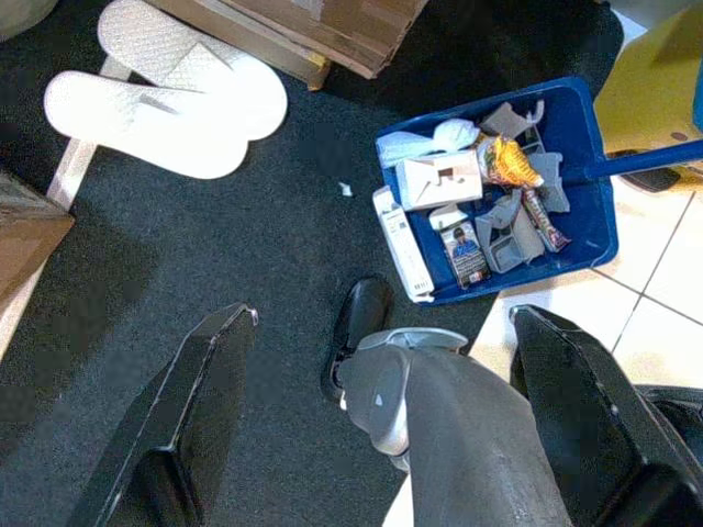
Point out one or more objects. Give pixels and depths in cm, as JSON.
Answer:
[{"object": "dark mat", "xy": [210, 275], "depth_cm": 65.7}, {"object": "blue dustpan", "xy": [501, 197], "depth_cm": 66.8}]

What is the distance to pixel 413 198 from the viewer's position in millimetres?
620

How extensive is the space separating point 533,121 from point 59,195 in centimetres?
66.3

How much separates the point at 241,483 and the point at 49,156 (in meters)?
0.556

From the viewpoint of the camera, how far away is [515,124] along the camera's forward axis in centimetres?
60.3

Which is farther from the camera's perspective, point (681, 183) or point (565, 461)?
point (681, 183)

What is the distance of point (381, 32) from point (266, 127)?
257mm

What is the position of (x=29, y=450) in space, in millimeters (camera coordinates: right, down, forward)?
(-483, 274, 652)

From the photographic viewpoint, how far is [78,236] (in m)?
0.630

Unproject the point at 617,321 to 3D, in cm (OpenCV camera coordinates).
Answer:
(43.9, 9.5, 74.5)

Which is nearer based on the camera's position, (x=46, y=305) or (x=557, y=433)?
(x=557, y=433)

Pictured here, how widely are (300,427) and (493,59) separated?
0.637 meters

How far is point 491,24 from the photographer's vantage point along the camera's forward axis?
667mm

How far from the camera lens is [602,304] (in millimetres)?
739

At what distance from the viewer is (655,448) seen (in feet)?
0.216

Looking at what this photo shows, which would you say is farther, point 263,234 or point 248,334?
point 263,234

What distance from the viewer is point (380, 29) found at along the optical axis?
0.430m

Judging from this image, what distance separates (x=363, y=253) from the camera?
0.678 metres
